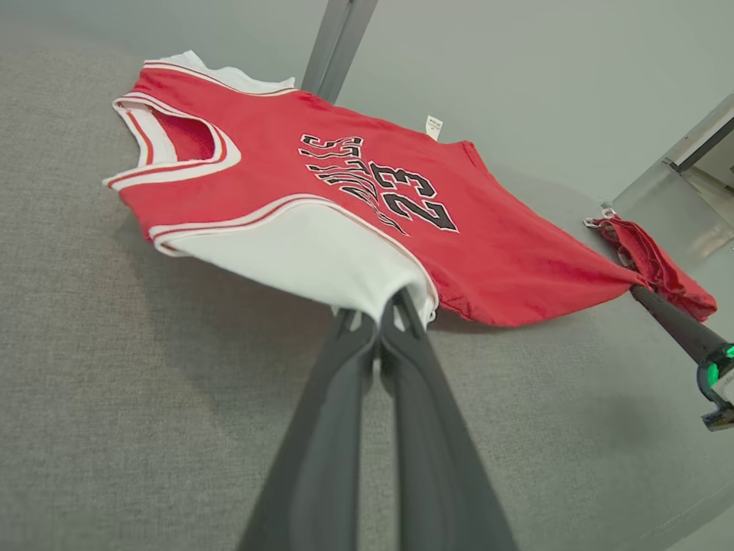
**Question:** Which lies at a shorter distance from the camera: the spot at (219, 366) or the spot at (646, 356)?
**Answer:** The spot at (219, 366) is closer.

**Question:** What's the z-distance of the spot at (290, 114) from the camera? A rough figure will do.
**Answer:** 15 inches from the camera.

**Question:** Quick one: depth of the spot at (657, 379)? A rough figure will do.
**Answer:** 15 inches from the camera.

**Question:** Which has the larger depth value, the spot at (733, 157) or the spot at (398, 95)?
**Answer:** It would be the spot at (733, 157).

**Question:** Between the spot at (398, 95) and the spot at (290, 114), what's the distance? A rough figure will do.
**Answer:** Around 18 inches, point to point.

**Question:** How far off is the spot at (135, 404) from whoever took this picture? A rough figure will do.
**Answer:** I'd estimate 7 inches.

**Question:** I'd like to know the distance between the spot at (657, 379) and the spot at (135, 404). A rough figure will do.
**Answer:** It comes to 19 inches.

